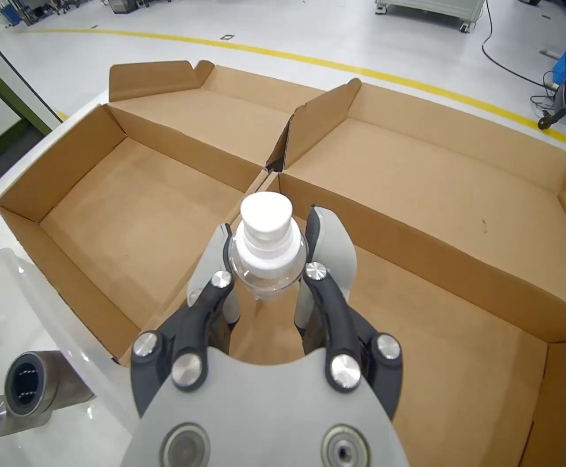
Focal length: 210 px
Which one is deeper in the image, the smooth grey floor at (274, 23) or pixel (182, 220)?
the smooth grey floor at (274, 23)
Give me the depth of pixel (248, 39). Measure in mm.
about 1729mm
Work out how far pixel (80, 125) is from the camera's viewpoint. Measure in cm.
about 30.3cm
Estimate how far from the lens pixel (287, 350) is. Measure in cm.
about 20.3cm
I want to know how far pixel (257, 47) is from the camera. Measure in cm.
about 165.2cm
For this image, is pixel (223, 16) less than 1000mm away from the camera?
no
